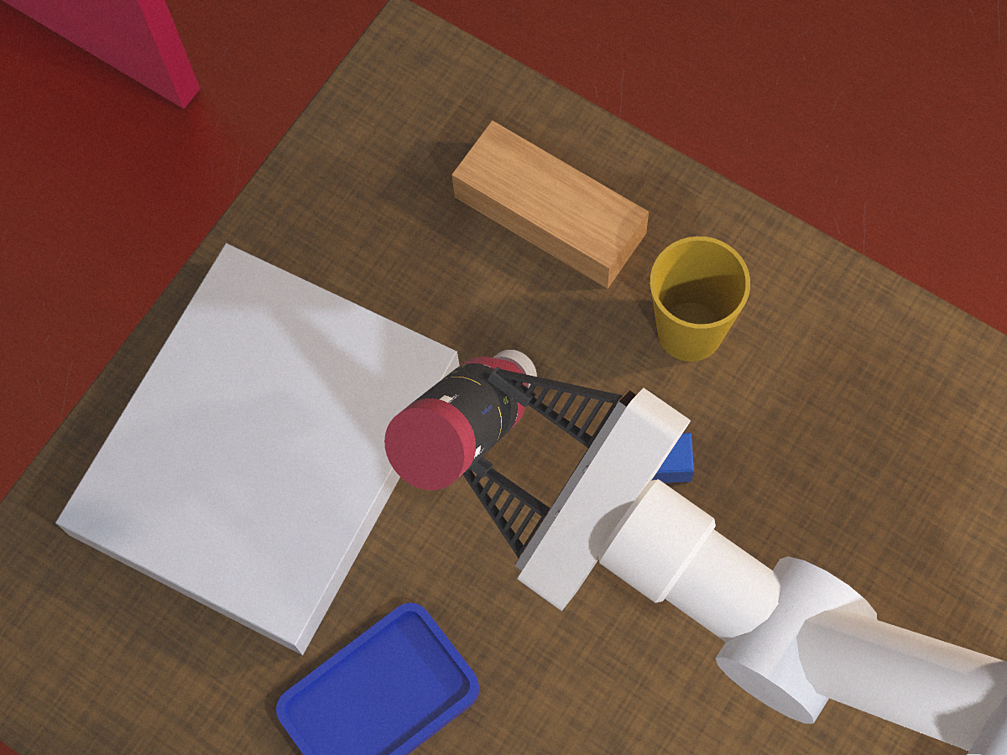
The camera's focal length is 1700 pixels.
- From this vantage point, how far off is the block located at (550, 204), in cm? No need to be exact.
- 119 centimeters.
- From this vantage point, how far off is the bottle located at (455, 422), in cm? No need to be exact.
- 88 centimeters.
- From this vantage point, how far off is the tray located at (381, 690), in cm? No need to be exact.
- 111 centimeters.
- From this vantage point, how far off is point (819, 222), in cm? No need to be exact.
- 215 centimeters.
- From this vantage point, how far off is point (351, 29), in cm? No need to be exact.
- 226 centimeters.
